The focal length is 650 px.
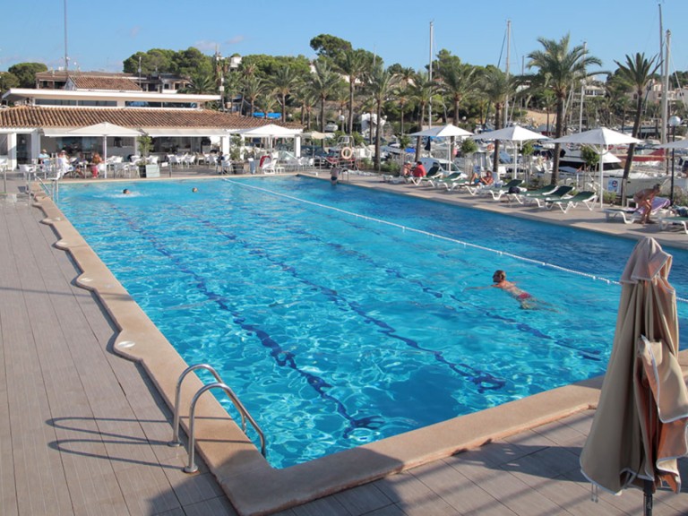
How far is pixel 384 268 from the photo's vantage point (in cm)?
1308

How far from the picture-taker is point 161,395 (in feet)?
19.0

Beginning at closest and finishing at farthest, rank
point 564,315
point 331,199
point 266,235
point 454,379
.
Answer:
point 454,379 < point 564,315 < point 266,235 < point 331,199

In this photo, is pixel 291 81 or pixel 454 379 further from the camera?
pixel 291 81

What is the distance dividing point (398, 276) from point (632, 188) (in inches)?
640

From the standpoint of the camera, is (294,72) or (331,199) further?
(294,72)

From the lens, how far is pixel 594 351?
8734 mm

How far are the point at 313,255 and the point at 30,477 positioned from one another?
998 cm

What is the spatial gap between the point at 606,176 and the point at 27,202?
22.4 m

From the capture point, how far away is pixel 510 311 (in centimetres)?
1037

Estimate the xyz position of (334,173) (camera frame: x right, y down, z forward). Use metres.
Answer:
(-0.39, -3.48, 26.83)

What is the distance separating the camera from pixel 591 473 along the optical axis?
3.74 meters

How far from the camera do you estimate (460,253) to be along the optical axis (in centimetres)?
1429

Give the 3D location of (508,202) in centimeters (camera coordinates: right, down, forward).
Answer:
(517, -173, 2050)

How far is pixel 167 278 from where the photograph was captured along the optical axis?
39.6 ft

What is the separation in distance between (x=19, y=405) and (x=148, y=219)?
13256 mm

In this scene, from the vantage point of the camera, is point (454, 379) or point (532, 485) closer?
point (532, 485)

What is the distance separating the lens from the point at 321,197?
2339 cm

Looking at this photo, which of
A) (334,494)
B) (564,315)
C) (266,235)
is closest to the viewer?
(334,494)

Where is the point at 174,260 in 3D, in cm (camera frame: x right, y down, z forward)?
(-350, 5, 1345)

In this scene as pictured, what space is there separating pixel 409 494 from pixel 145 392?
2745 mm

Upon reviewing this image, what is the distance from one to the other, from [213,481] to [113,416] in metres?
1.37

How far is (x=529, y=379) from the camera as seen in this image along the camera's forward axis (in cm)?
789
